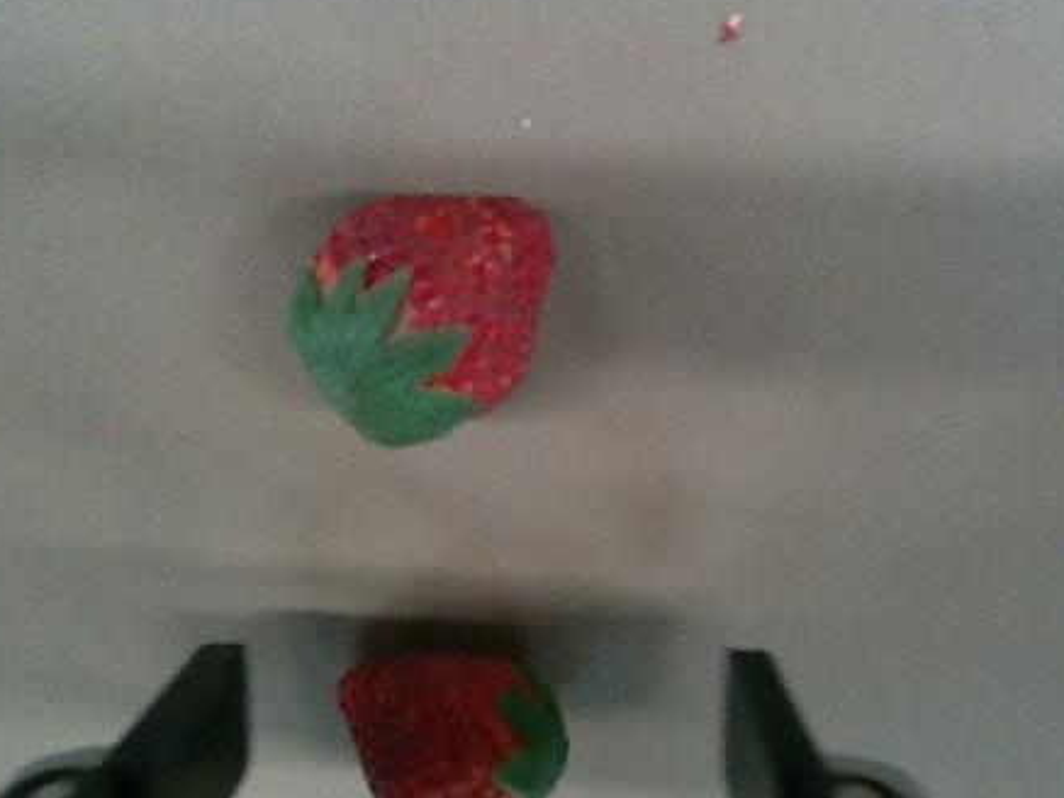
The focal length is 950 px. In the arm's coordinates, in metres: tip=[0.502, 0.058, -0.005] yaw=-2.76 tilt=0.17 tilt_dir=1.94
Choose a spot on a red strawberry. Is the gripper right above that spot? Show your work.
Red strawberry: pixel (461, 735)
Where the gripper would land: (494, 679)
Offset right in the image ≈ -0.005 m
Offset up in the image ≈ 0.002 m
Image right, in the arm's axes = (cos(yaw), sin(yaw)) = (cos(-2.76), sin(-2.76)) = (-0.928, -0.372)
Image up, in the arm's axes = (-sin(yaw), cos(yaw)) = (0.372, -0.928)
Move = offset right × image right + offset up × image up = -0.005 × (-0.928, -0.372) + 0.002 × (0.372, -0.928) = (0.005, 0.000) m
Target = tip + move = (0.502, 0.058) + (0.005, 0.000) = (0.507, 0.058) m
Distance to move = √(0.005² + 0.000²) = 0.005 m
Lined up (within 0.02 m)? 0.005 < 0.02, so yes
